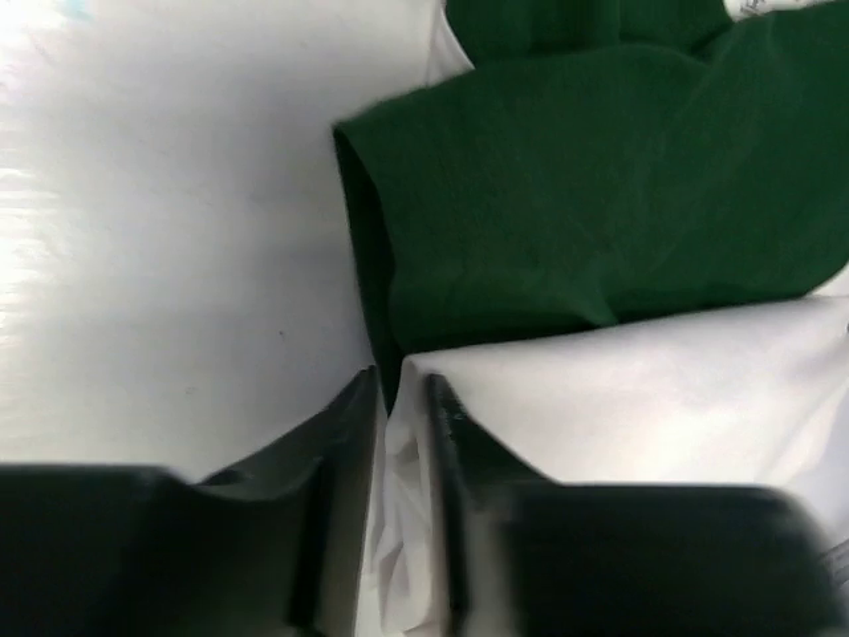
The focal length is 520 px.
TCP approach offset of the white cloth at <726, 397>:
2.4cm.
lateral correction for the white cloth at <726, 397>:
Right.
